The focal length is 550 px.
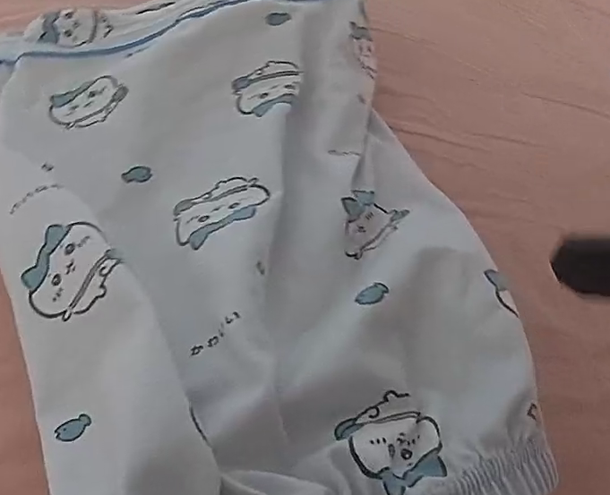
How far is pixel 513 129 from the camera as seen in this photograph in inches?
12.36

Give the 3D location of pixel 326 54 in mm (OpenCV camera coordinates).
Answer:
(13, -98, 267)

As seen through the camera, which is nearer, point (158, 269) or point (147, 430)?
point (147, 430)

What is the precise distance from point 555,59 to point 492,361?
1.038 ft

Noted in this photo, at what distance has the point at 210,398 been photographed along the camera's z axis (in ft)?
0.52

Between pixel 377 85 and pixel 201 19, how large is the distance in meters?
0.11

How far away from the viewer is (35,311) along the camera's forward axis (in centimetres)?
16.5

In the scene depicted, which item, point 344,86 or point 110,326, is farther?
point 344,86

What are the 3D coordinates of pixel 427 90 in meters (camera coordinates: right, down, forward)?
(0.075, -0.096, 0.319)

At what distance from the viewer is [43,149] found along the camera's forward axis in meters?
0.22

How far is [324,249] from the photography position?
0.665ft

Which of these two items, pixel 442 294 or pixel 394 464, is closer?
pixel 394 464

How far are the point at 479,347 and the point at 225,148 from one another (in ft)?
0.42

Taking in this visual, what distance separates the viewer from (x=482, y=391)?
0.548 ft

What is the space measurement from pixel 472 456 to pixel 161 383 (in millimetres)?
96

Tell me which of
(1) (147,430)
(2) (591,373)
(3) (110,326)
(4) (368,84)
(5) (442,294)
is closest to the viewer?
(1) (147,430)

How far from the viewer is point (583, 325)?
0.24 metres

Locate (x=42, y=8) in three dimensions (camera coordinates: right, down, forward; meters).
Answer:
(-0.170, -0.177, 0.330)

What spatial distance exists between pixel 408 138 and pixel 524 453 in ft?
0.58

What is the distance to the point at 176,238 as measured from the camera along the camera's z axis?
0.20 m

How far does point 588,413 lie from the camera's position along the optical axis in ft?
0.69

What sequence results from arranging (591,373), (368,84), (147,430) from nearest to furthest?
(147,430), (591,373), (368,84)

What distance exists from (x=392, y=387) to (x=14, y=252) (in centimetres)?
13.8
